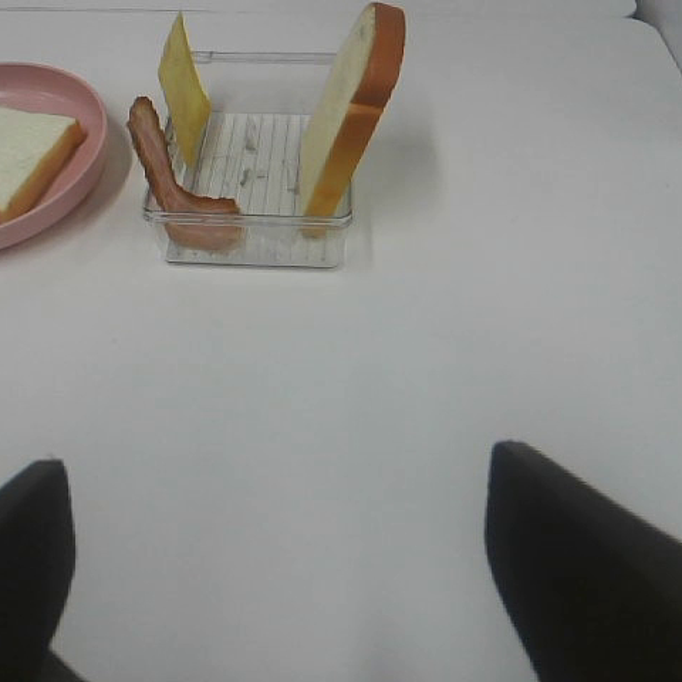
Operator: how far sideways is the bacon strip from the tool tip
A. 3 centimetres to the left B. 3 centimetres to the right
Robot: A. 3 centimetres to the left
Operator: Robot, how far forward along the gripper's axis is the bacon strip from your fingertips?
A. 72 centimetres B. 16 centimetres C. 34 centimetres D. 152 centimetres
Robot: C. 34 centimetres
